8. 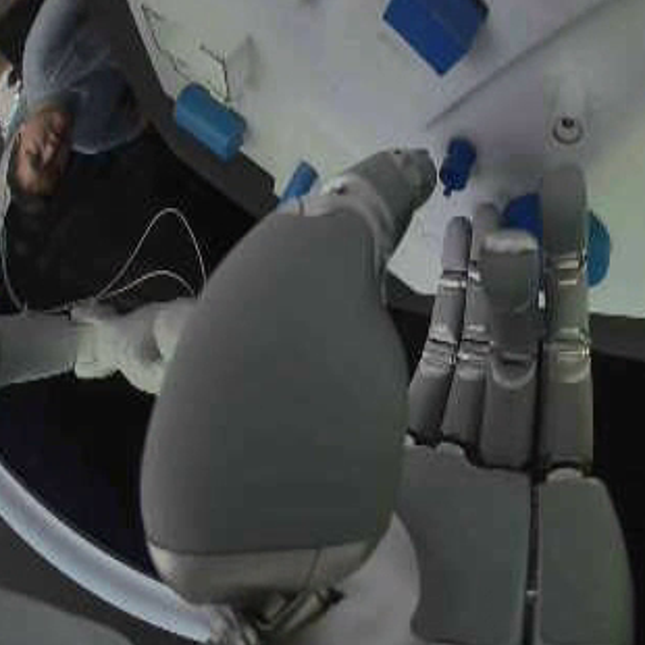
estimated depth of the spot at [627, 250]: 7.9 cm
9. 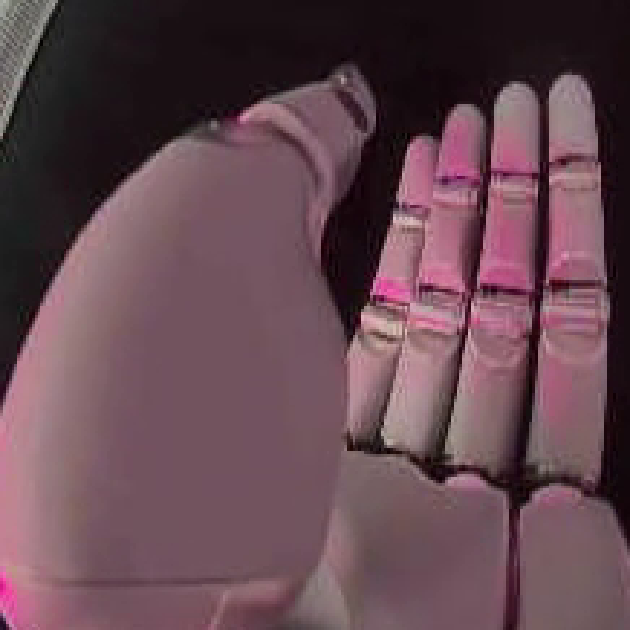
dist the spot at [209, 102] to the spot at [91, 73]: 49.3 cm
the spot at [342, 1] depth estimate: 73.4 cm
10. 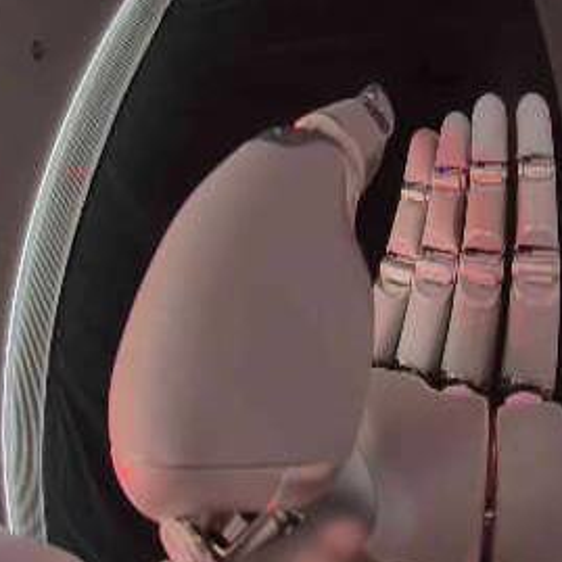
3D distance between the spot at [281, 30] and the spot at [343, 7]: 24.3 cm
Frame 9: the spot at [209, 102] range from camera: 79.4 cm
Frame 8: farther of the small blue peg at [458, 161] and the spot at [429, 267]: The spot at [429, 267]
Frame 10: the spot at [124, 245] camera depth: 100.7 cm
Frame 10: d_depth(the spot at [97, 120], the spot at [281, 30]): 29.4 cm
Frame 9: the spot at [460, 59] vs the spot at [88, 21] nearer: The spot at [460, 59]
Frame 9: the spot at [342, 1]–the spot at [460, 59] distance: 28.9 cm
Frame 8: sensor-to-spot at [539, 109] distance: 6.5 cm
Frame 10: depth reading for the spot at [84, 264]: 111.3 cm
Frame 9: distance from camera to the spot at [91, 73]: 95.3 cm
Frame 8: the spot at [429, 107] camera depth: 9.4 cm
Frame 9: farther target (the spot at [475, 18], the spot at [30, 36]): The spot at [30, 36]
